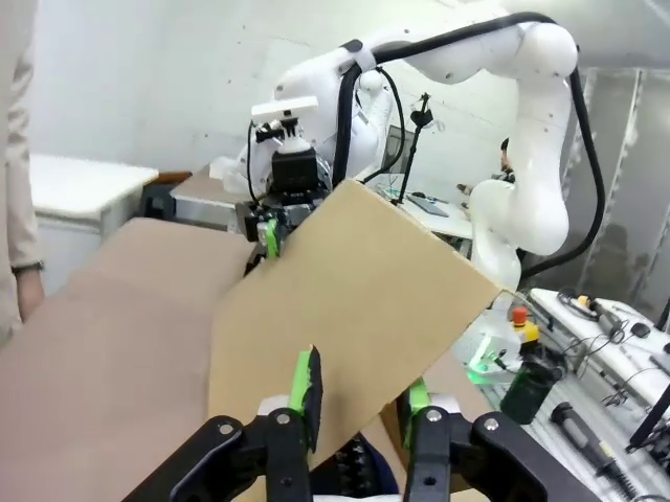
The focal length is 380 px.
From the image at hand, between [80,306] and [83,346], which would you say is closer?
[83,346]

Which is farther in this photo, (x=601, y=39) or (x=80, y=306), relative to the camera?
(x=601, y=39)

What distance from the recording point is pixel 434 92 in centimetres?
304.5

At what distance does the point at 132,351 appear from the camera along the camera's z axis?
0.379 meters

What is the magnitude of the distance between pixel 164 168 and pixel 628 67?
3.975m

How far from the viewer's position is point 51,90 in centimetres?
134.7

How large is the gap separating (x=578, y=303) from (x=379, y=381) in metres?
1.140

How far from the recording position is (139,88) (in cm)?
238.3

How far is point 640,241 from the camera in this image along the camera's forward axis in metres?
2.122

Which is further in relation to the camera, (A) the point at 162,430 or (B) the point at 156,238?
(B) the point at 156,238

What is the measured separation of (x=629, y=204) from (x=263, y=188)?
292.3 cm

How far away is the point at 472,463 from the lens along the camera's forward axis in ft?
0.329

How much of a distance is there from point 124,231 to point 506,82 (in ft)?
11.752

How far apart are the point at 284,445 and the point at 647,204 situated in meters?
3.030

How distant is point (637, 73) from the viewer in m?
2.071

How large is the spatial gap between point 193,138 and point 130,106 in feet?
2.013

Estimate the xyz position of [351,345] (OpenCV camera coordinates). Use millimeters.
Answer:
(8, 44, 184)

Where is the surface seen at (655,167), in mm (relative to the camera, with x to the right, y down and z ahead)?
(2303, -640, 1974)

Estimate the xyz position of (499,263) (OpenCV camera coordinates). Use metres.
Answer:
(0.324, 0.012, 0.702)

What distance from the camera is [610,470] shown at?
0.475m

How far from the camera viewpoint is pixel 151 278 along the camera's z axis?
0.538 meters

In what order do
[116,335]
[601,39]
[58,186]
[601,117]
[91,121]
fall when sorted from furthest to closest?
[601,117]
[601,39]
[91,121]
[58,186]
[116,335]

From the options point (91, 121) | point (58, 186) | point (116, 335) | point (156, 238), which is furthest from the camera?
point (91, 121)
